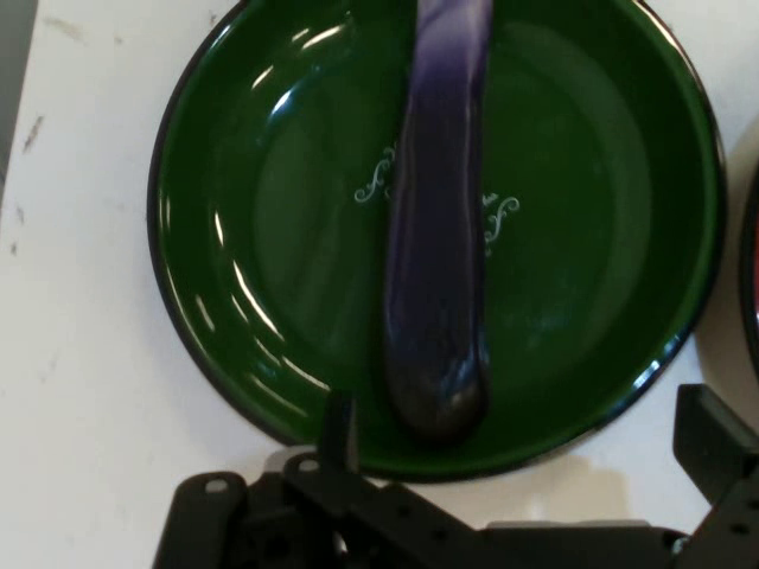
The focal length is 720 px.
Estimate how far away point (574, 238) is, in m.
0.296
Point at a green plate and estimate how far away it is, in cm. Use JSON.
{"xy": [237, 179], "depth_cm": 31.7}
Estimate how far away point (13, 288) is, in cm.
32.7
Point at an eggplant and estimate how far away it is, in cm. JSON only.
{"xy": [437, 237], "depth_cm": 26.8}
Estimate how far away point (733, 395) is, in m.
0.279
